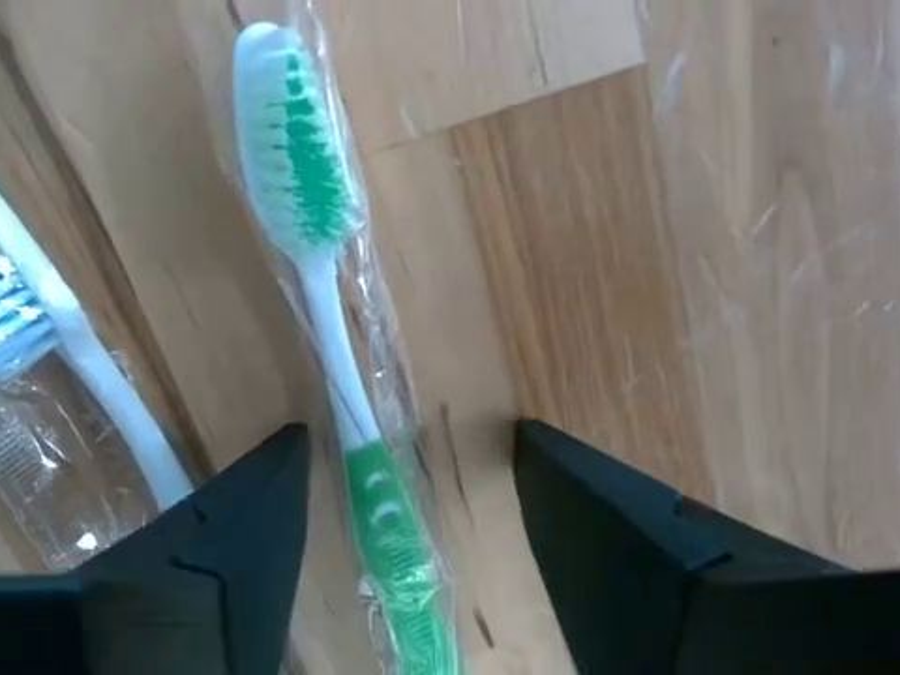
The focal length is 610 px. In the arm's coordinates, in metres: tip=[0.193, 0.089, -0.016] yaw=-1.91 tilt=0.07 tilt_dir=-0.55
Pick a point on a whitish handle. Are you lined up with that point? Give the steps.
Whitish handle: pixel (359, 432)
Spot straight below the gripper: (424, 440)
Error right in the picture ≈ -0.012 m
Error up in the picture ≈ 0.006 m
Picture right, in the arm's axes = (cos(yaw), sin(yaw)) = (cos(-1.91), sin(-1.91)) = (-0.333, -0.943)
Picture up, in the arm's axes = (-sin(yaw), cos(yaw)) = (0.943, -0.333)
Move = error right × picture right + error up × picture up = -0.012 × (-0.333, -0.943) + 0.006 × (0.943, -0.333) = (0.010, 0.009) m
New position = tip + move = (0.193, 0.089) + (0.010, 0.009) = (0.203, 0.098) m
Distance to move = √(0.010² + 0.009²) = 0.013 m
Lined up (within 0.02 m)? 0.013 < 0.02, so yes
